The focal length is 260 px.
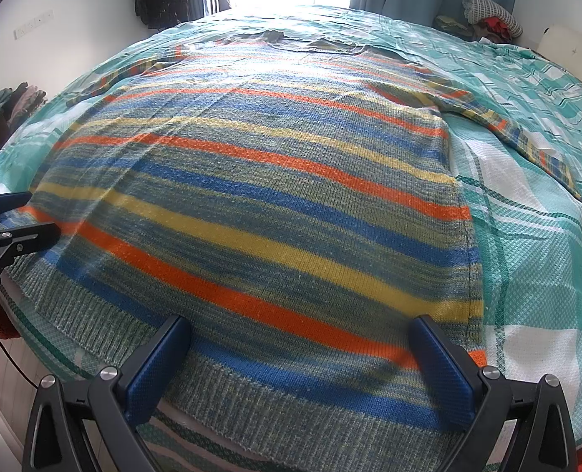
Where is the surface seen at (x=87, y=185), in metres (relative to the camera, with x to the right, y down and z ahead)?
(-0.125, -0.032, 0.119)

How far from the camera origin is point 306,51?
11.69 inches

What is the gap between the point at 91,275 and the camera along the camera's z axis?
0.303 feet

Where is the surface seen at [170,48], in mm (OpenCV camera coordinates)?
(-231, -356, 348)

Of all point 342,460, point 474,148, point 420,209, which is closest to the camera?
point 342,460

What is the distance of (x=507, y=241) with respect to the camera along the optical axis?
103 mm

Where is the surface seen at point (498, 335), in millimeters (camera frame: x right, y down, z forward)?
(93, 44, 81)

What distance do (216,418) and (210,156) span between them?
12.2 centimetres

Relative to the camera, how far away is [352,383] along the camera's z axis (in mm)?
75

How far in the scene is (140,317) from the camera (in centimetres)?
8.9

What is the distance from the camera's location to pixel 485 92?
31.3cm

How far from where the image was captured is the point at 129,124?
15.6 centimetres

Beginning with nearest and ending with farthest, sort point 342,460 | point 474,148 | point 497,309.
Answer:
point 342,460 → point 497,309 → point 474,148

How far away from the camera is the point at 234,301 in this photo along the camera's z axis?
3.61 inches

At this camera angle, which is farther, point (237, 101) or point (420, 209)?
point (237, 101)

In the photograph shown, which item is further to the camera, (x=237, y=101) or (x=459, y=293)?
(x=237, y=101)

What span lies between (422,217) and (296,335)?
0.080m

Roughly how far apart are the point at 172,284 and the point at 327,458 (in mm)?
87

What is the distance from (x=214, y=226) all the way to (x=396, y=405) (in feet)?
0.328

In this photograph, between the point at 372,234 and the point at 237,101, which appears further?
the point at 237,101

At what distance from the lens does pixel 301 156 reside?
0.129 metres

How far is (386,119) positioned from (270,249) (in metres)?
0.129

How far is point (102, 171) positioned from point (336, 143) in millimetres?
143
